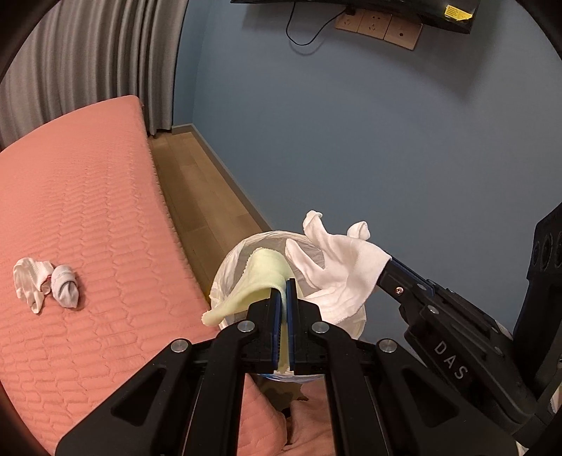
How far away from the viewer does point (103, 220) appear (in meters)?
0.308

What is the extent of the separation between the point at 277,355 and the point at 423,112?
1.743 ft

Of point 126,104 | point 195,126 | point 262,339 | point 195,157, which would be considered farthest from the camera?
point 195,126

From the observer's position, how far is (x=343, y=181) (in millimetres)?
624

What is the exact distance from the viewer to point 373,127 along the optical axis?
18.93 inches

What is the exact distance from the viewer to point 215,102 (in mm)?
1091

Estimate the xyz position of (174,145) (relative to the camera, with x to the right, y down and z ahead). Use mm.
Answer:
(-821, -624, 1370)

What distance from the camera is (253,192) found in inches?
41.93

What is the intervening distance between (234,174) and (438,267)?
3.497ft

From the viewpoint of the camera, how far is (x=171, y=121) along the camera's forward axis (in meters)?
1.389

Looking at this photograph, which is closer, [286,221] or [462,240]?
[462,240]

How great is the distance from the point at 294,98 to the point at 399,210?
50.1 centimetres

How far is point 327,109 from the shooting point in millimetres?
567

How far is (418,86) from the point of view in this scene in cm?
33.9

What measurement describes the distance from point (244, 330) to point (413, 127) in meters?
0.529

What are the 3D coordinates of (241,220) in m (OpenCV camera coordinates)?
(-0.218, -0.045, 1.081)

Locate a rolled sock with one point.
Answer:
(65, 286)

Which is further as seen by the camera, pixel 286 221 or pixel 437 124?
pixel 286 221
